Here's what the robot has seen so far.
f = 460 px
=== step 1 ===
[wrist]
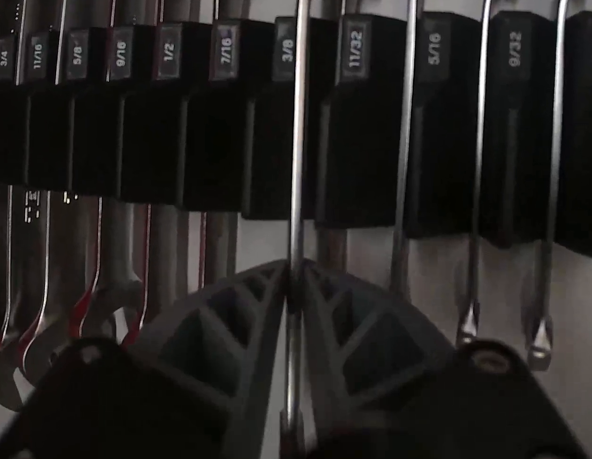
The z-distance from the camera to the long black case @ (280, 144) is 0.114 m.
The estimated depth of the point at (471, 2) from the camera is 0.117 m.
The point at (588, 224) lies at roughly 0.098 m from the camera.
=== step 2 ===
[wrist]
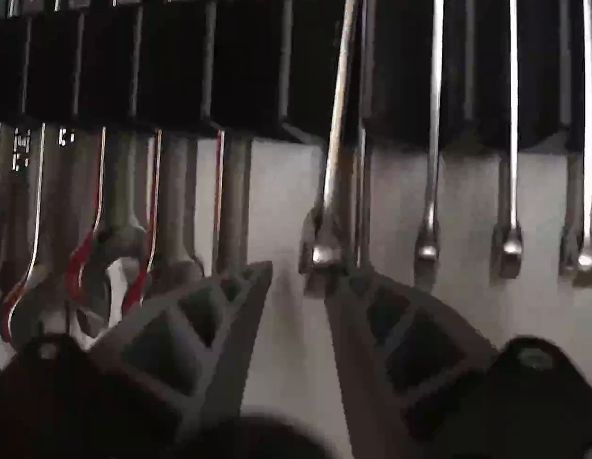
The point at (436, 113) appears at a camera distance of 0.111 m.
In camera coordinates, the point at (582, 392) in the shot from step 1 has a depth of 0.127 m.
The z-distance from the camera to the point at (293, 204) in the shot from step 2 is 0.139 m.
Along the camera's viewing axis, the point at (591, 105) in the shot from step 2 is 0.099 m out.
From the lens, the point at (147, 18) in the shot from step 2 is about 0.109 m away.
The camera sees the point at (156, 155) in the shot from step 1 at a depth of 0.117 m.
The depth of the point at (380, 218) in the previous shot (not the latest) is 0.117 m.
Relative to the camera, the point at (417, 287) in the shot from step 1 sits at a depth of 0.137 m.
